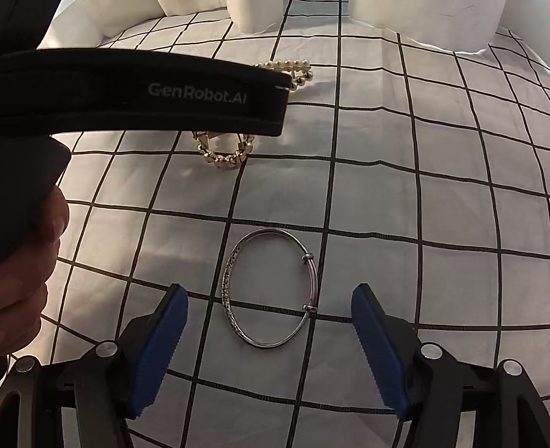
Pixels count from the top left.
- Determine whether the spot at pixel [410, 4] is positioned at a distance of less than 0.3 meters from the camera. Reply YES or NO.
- YES.
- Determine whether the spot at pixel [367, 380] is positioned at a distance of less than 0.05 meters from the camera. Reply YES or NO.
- NO.
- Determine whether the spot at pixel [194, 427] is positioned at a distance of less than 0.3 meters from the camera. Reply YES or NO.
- YES.
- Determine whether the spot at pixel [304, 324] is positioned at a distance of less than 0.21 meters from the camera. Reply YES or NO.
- YES.
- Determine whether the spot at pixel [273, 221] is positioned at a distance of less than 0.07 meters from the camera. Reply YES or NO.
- NO.
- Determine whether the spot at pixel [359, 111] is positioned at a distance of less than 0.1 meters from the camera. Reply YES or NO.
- NO.
